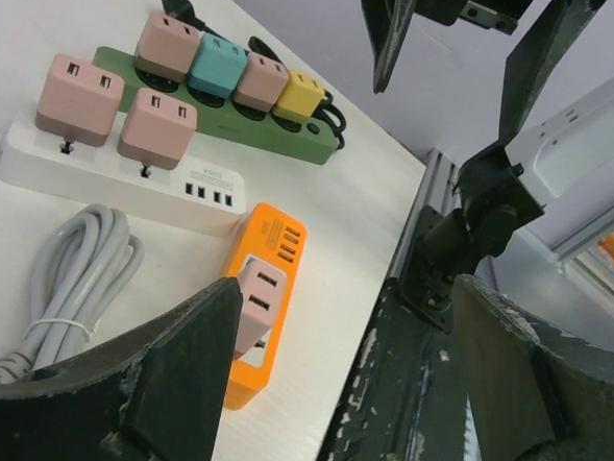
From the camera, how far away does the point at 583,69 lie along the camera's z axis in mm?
627

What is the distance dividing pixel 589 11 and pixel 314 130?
0.32 m

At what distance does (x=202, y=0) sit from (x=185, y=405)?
2.084 ft

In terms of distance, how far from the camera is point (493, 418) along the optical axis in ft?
0.34

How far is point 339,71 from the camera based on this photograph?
29.86 inches

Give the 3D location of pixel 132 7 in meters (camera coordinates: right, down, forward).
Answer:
(-0.191, -0.246, 0.516)

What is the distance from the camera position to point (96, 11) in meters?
0.47

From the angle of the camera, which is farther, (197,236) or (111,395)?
(197,236)

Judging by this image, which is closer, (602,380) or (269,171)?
(602,380)

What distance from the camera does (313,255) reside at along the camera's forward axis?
417mm

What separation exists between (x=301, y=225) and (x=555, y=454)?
0.32 m

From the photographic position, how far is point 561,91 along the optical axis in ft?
2.14

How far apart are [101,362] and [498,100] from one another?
0.74 metres

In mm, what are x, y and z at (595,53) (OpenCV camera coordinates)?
(420, -258, 612)

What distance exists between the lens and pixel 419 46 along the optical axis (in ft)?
2.28

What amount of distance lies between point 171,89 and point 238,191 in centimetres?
11.7

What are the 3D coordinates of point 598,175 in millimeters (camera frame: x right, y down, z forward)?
(482, -90, 696)

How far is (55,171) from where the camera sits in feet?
0.99

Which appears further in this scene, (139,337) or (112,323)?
(112,323)

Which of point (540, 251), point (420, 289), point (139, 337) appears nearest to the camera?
point (139, 337)

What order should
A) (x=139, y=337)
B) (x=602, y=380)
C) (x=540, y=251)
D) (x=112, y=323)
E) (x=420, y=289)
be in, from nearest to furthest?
(x=602, y=380) < (x=139, y=337) < (x=112, y=323) < (x=420, y=289) < (x=540, y=251)

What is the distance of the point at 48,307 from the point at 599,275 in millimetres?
923

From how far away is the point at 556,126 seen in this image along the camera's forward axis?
39.1cm
